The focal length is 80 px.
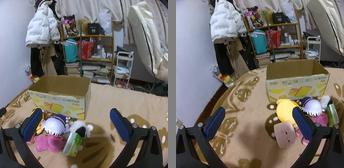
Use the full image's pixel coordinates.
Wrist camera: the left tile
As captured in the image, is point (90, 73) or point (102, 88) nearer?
point (102, 88)

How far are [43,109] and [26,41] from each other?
81.3 cm

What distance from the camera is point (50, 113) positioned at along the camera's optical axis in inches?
12.55

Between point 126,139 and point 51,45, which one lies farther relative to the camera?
point 51,45

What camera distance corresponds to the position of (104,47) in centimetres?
103.2

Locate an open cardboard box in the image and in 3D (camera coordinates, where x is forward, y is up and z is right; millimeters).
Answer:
[62,102], at (257, -61, -71)

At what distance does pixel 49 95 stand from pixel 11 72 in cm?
112.8

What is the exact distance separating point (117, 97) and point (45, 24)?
1040 mm

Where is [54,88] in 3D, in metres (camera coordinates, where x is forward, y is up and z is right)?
(0.421, -0.022, -0.165)

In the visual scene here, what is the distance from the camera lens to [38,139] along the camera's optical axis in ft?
0.59

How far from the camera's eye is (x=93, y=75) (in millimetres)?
1186

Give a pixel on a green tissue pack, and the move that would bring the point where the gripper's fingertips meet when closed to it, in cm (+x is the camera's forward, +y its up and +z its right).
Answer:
(72, 144), offset (4.4, -12.7, -1.5)

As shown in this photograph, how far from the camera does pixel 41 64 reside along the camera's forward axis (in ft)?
3.40

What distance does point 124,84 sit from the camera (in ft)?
3.80

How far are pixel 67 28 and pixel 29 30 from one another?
495 mm

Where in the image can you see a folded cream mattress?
(147, 38)

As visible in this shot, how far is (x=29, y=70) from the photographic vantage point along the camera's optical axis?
39.37 inches

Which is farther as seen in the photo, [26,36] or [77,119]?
[26,36]

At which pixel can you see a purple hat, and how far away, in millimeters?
(56, 126), 209 millimeters

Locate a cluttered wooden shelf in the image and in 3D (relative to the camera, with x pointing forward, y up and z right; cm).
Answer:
(87, 51), at (99.3, 42.6, 4.8)

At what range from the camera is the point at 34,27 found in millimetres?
603

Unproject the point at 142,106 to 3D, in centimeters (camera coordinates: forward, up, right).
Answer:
(32.1, -11.4, 30.9)

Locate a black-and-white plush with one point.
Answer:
(81, 127)
